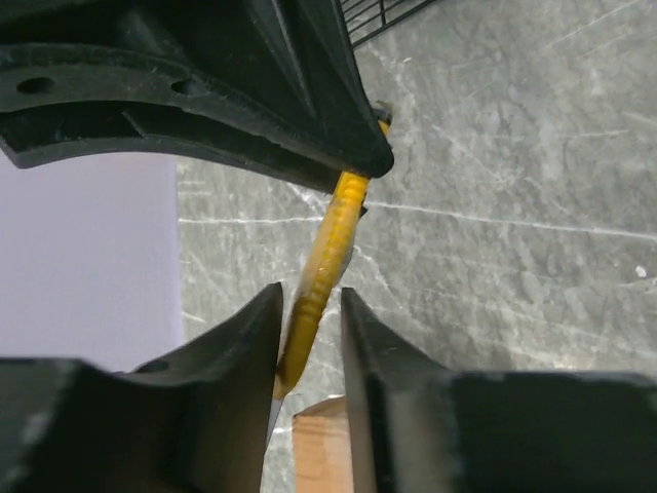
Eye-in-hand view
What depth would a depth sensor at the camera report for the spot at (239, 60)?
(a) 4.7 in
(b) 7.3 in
a
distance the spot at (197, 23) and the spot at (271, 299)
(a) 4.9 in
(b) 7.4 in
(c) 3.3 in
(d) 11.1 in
c
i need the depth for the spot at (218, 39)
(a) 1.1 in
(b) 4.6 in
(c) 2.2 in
b
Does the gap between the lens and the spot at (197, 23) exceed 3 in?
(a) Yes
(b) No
a
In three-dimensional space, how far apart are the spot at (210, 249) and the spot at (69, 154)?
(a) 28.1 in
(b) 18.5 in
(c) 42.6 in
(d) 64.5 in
b
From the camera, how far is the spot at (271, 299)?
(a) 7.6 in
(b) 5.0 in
b
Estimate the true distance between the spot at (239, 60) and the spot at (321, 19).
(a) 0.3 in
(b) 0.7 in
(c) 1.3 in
c
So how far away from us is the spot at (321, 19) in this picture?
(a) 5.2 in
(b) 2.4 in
a
